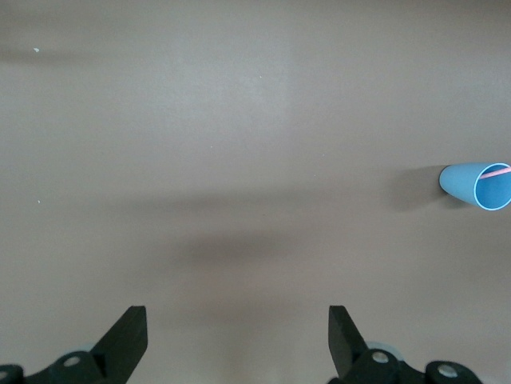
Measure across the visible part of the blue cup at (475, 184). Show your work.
Real size ~ 7.3 cm
Edges: (475, 163), (475, 205)
Apparent size = 205 - 163 = 42 px
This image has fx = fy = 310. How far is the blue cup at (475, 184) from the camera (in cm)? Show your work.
Distance from the camera = focal length * real size / apparent size = 310 * 7.3 / 42 = 53.9 cm
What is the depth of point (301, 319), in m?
0.629
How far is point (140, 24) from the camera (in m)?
0.496
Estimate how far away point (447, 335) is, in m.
0.675
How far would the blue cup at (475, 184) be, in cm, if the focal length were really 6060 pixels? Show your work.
Distance from the camera = focal length * real size / apparent size = 6060 * 7.3 / 42 = 1053.3 cm
